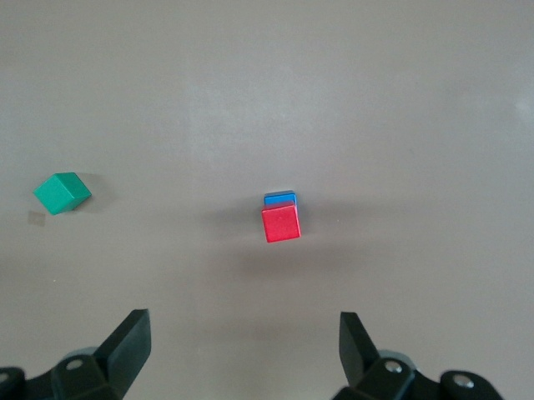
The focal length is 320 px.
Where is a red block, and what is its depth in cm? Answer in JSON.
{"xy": [280, 217], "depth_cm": 46.0}
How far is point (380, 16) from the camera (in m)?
0.510
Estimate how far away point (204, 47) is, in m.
0.519
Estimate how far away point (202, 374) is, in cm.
60.2
